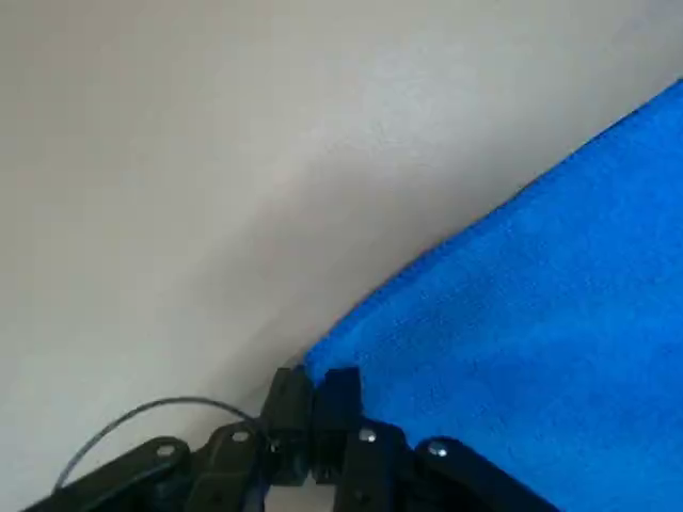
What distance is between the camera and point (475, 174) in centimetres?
17.7

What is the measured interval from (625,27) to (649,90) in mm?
27

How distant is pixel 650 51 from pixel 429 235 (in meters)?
0.11

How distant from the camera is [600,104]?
6.62 inches

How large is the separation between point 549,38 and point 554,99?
0.02 metres

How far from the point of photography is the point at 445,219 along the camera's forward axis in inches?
7.15

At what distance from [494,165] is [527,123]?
0.071ft

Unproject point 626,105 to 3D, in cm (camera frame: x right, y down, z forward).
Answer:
(11.5, -6.4, 16.7)

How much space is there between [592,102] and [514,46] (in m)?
0.04

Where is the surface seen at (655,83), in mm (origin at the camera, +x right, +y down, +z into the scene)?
(125, -71, 165)

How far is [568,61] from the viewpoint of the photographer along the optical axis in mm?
167

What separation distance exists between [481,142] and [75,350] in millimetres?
221

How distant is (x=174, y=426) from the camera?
211 millimetres

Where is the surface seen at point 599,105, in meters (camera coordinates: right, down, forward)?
(0.105, -0.064, 0.168)

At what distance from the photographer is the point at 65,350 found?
8.25 inches

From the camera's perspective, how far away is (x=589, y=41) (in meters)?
0.17

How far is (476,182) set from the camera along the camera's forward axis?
178 millimetres

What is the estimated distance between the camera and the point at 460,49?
17.0 centimetres
